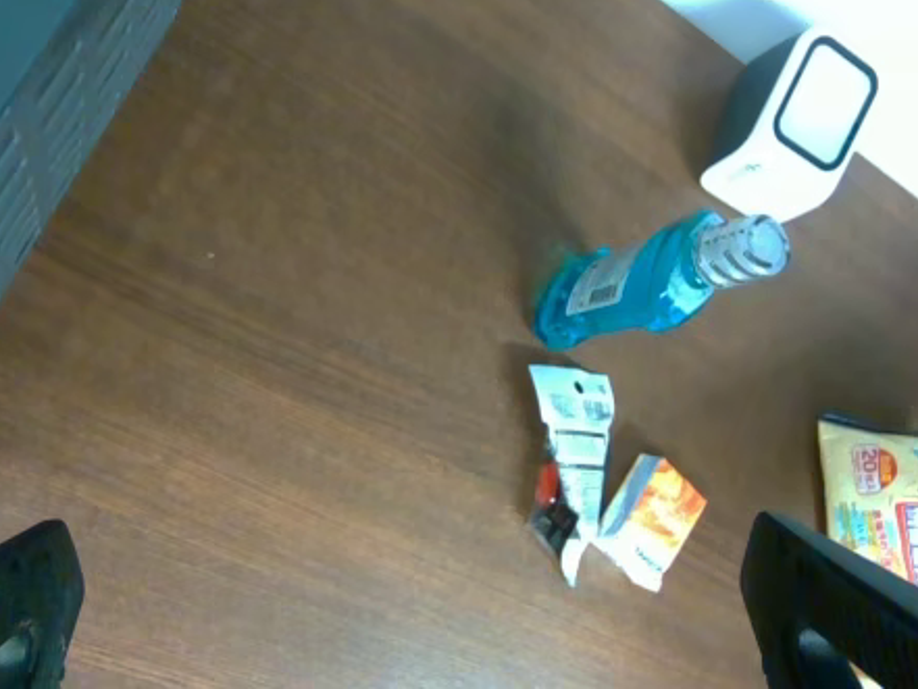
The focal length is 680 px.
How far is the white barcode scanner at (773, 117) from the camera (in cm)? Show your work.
Physical size ≈ 9.7 cm
Opposite edges: (730, 100), (852, 149)
Apparent size = sqrt((852 - 730)^2 + (149 - 100)^2) = 131 px
Depth = focal length * physical size / apparent size = 680 * 9.7 / 131 = 50.4 cm
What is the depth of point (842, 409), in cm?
57.3
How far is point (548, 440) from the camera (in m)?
0.462
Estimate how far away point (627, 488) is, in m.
0.464
